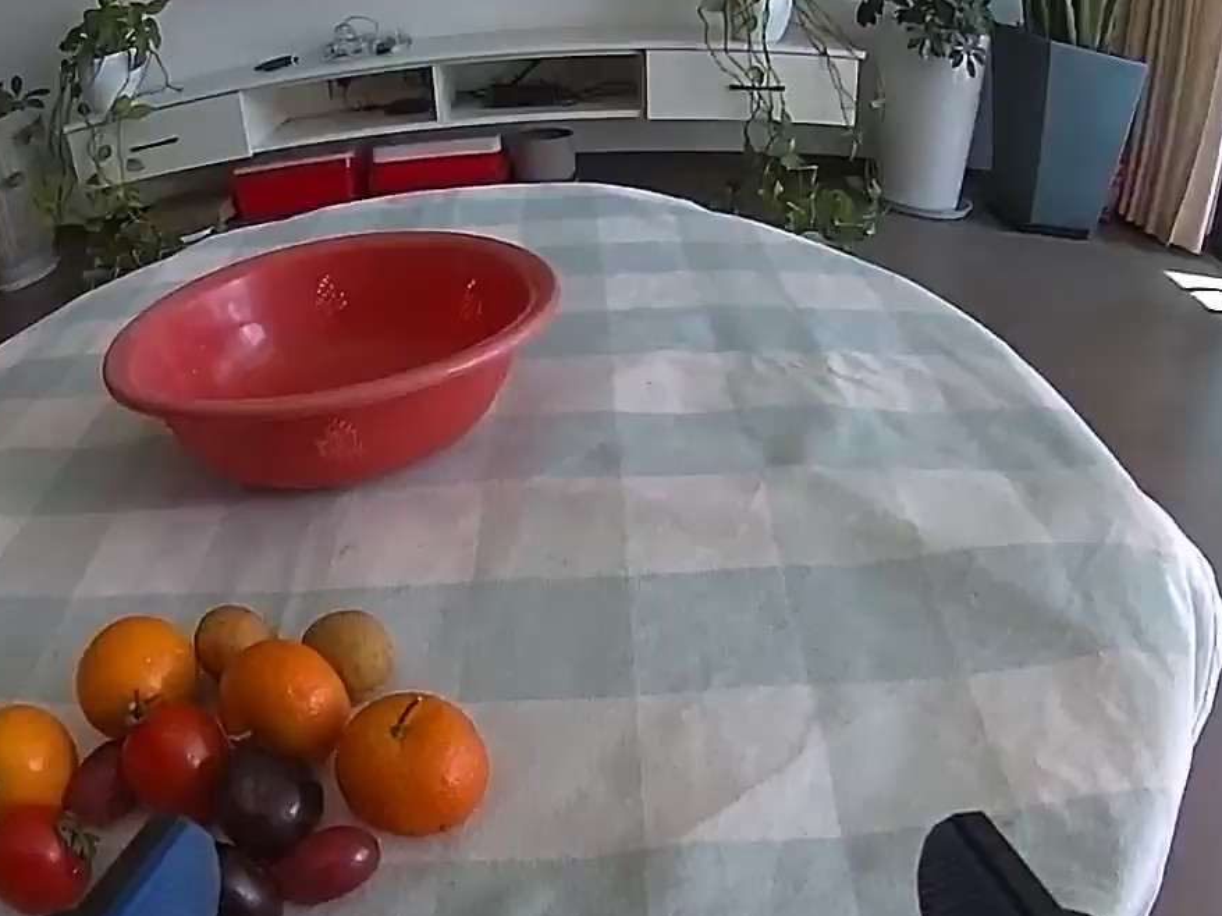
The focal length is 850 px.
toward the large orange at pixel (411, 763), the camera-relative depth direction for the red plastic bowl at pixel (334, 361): closer
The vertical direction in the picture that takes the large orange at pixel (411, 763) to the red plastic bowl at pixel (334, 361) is up.
